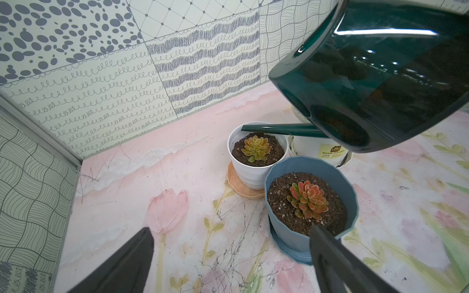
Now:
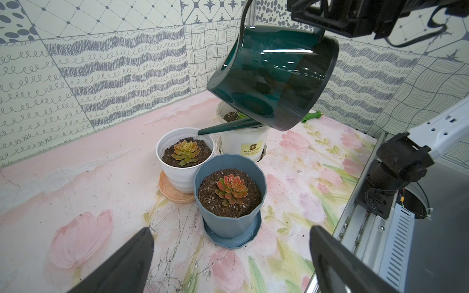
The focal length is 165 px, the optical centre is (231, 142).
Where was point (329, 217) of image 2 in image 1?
[456, 266]
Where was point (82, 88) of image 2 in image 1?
[170, 81]
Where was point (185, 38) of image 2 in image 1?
[260, 22]
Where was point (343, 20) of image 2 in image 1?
moved
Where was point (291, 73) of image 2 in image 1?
moved
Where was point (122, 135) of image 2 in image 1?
[197, 123]
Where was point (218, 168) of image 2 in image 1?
[291, 170]
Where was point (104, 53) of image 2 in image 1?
[187, 48]
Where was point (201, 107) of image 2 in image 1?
[271, 97]
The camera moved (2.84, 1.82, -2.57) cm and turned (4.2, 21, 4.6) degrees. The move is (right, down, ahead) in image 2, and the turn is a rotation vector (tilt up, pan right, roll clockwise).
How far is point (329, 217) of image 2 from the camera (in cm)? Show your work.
Match in image 1: (456, 266)
Lens distortion: small, but non-square pixels can throw off triangulation
Depth by eye ≈ 40.3 cm
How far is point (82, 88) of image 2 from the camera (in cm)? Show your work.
Match in image 1: (170, 81)
Lens distortion: small
Without the rotation = (170, 81) rotated by (-4.2, -21, -4.6) degrees = (83, 90)
Disparity in y = 90 - 88 = 2 px, too small to triangulate
Depth by eye ≈ 51.8 cm
